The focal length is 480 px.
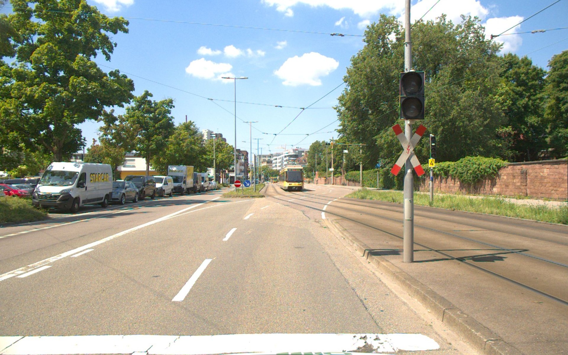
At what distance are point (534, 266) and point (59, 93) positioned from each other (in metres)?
24.0

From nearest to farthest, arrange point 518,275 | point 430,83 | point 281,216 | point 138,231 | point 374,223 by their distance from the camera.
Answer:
point 518,275 → point 138,231 → point 374,223 → point 281,216 → point 430,83

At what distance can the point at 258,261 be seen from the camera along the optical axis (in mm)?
8802

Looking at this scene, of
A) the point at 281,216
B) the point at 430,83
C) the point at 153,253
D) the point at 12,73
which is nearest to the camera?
the point at 153,253

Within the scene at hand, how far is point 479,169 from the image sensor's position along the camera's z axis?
106 feet

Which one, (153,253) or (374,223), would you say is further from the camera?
(374,223)

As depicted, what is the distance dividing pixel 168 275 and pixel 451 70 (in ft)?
147

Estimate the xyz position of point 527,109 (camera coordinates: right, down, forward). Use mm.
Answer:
(36269, -9453, 72428)

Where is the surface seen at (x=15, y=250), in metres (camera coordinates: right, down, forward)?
(-5.97, 1.58, 10.45)

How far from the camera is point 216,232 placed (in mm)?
13524

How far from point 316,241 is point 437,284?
558cm

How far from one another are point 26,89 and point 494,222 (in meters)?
23.1

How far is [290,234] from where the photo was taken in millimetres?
12937

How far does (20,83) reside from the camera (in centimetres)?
2661

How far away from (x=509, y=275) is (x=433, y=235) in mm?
4909

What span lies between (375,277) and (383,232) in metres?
5.36

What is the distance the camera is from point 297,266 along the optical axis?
323 inches

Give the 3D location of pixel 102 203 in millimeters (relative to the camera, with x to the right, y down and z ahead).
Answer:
(-10916, 1635, 28062)

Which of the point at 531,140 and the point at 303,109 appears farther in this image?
the point at 531,140

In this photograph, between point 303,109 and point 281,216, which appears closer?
point 281,216

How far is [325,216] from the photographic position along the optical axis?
1829cm

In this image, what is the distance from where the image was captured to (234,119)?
43013 mm

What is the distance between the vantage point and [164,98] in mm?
50346
